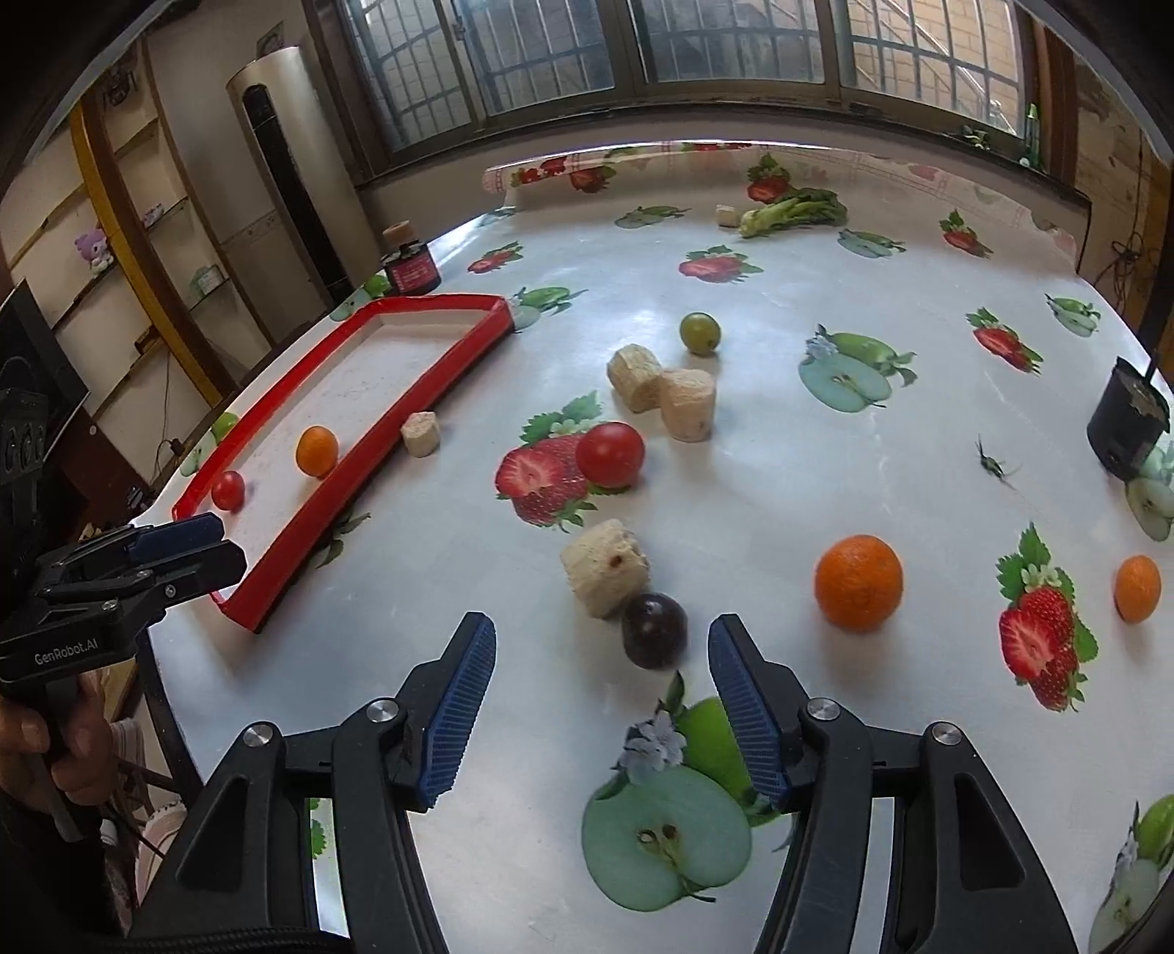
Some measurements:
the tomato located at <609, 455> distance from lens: 21 centimetres
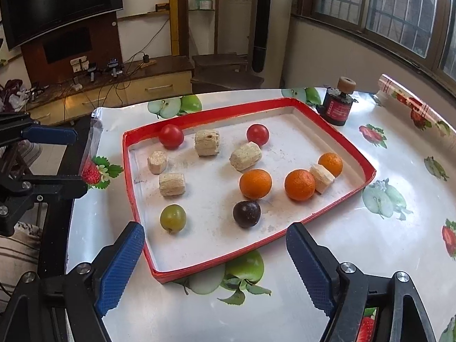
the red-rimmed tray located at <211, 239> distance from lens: 20 centimetres
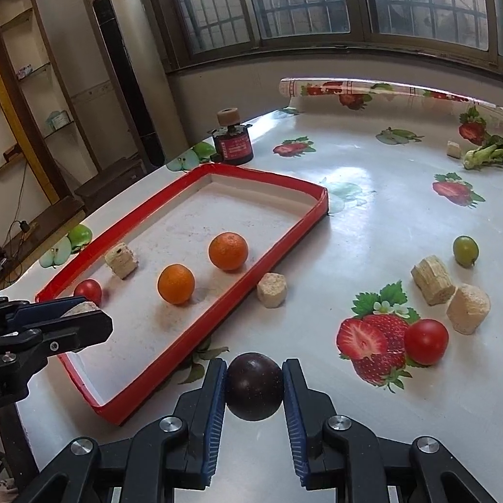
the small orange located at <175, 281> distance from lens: 25 centimetres
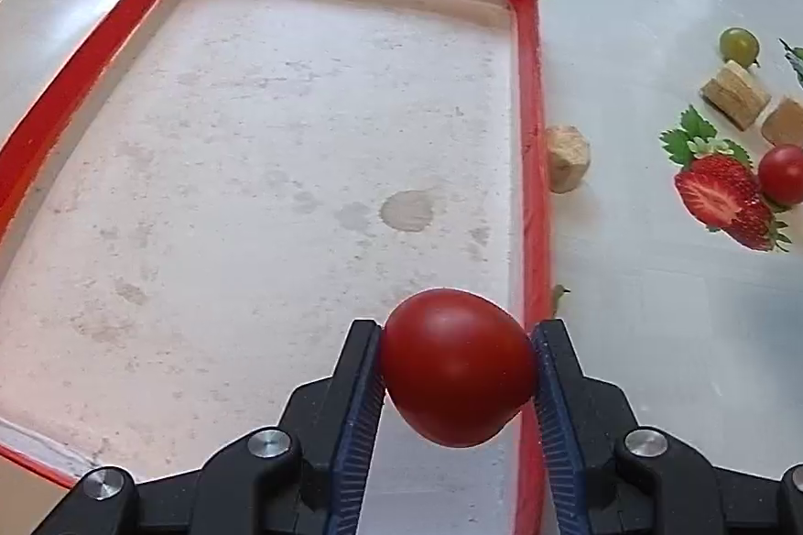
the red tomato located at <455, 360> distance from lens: 10 centimetres
